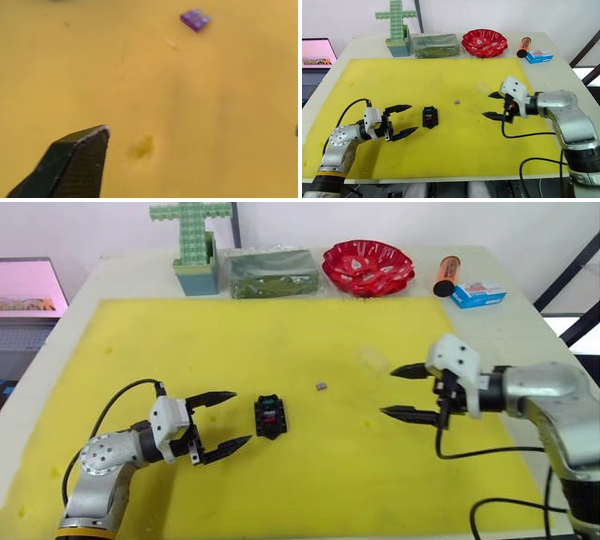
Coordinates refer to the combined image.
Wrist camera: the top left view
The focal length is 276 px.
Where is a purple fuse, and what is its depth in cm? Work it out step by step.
Pixel: (194, 19)
Edge pixels: (186, 11), (205, 26)
Size in the image = sqrt((205 - 186)**2 + (26 - 11)**2) = 24 px
True size ~ 1.9 cm
Distance from the camera = focal length * true size / size in the image = 276 * 1.9 / 24 = 21.8 cm
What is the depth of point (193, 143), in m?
0.168
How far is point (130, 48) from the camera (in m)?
0.196
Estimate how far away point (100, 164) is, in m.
0.093
